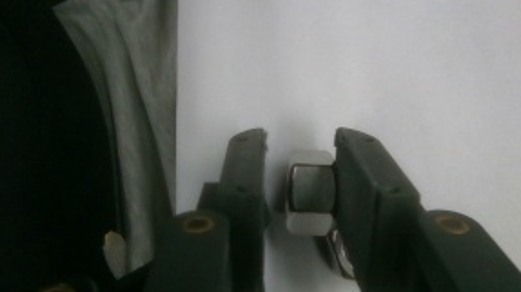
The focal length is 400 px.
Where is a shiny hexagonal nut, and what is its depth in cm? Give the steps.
Location: (311, 173)
Opposite edges: (311, 151), (311, 234)
Size in pixels = 234 - 151 = 83 px
Real size ≈ 2.0 cm
Depth = focal length × real size / size in pixels = 400 × 2.0 / 83 = 9.6 cm
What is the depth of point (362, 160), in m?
0.08
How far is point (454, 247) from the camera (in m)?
0.06
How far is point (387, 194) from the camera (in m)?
0.07
